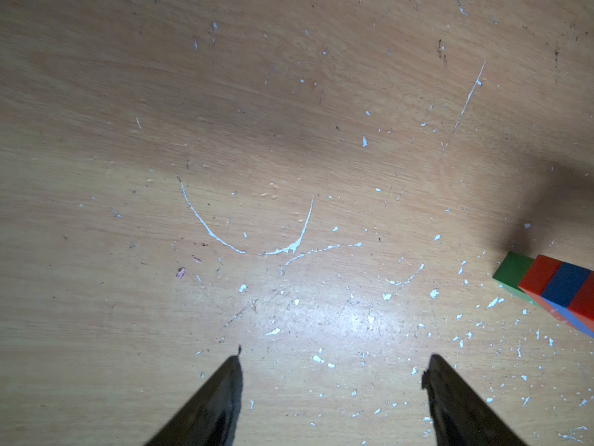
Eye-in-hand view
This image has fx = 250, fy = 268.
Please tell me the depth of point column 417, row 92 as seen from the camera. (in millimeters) About 197 mm.
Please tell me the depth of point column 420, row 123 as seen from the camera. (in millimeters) About 201 mm.
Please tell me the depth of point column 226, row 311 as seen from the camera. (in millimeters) About 214 mm.
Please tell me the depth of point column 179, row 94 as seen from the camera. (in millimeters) About 185 mm.
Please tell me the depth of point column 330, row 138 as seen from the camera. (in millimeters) About 198 mm.
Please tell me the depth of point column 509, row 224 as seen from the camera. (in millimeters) About 225 mm.
